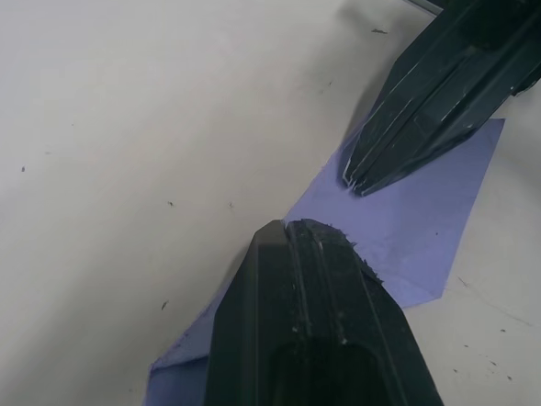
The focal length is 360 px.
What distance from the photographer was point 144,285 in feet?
0.309

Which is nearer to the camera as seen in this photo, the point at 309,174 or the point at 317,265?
the point at 317,265

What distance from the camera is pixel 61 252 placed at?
0.097 meters

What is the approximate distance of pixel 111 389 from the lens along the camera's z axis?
8.1 cm

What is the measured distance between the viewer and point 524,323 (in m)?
0.102

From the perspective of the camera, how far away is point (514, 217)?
11.5 cm

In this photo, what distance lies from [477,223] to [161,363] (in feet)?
0.324

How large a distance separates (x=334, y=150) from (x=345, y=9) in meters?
0.079

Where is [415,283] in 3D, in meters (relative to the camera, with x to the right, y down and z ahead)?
(0.040, 0.022, 0.100)

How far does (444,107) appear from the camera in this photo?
3.96 inches

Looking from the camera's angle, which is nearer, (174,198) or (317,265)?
(317,265)

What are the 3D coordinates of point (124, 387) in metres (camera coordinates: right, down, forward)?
(-0.033, 0.042, 0.081)

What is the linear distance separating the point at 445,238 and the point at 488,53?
53 millimetres

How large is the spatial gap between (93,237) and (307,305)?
6.8 centimetres

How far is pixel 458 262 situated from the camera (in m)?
0.106

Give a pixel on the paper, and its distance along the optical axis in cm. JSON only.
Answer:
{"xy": [429, 216], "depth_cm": 10.6}

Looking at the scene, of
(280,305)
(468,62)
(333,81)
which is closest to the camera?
(280,305)

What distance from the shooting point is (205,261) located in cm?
9.9
